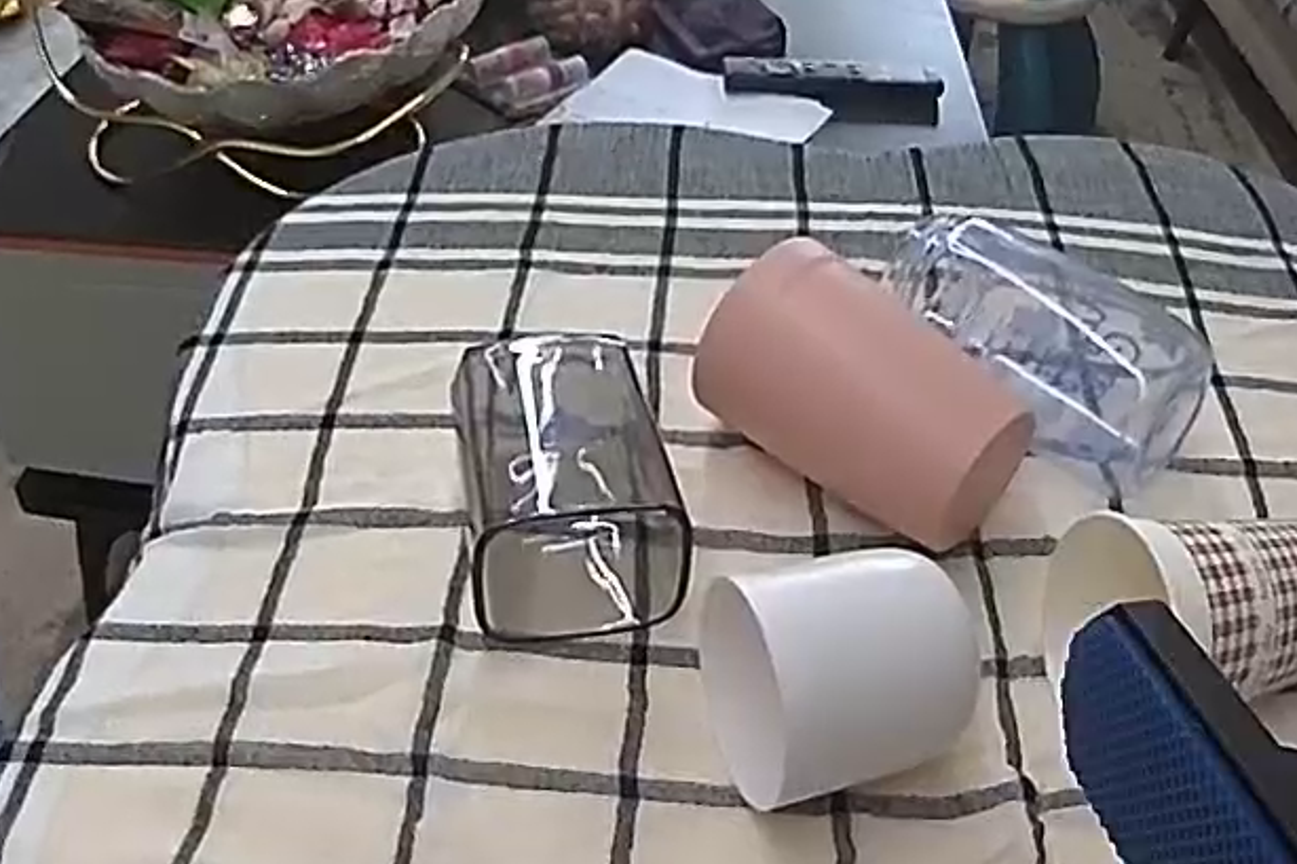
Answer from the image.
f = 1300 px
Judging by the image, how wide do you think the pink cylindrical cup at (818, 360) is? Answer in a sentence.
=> A gripper closing on the pink cylindrical cup at (818, 360) needs an opening of about 0.065 m.
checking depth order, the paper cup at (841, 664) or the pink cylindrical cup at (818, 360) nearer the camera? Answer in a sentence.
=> Out of the paper cup at (841, 664) and the pink cylindrical cup at (818, 360), closest to the camera is the paper cup.
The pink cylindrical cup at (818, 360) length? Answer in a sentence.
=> Lengthwise, the pink cylindrical cup at (818, 360) comes in at around 0.116 m.
